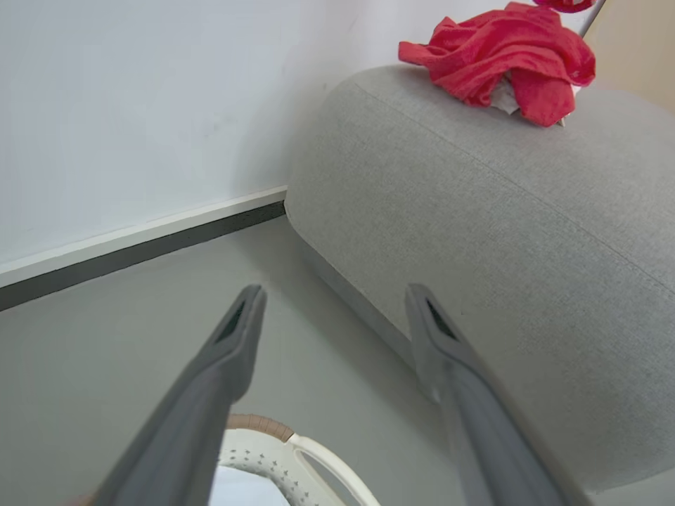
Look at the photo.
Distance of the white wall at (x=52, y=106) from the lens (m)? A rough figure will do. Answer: 0.34
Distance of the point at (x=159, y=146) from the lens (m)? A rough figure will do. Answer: 0.45
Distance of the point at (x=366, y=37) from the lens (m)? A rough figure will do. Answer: 0.58
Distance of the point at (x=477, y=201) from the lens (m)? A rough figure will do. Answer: 0.34
